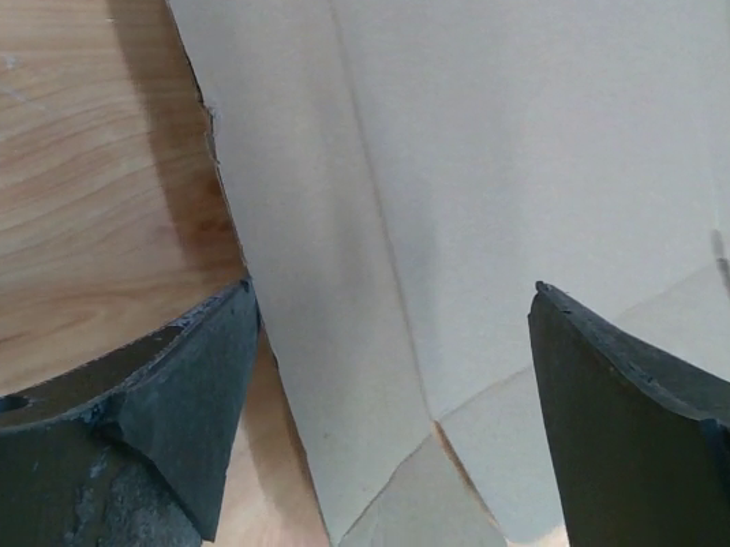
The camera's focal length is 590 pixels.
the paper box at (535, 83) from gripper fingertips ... 126 mm
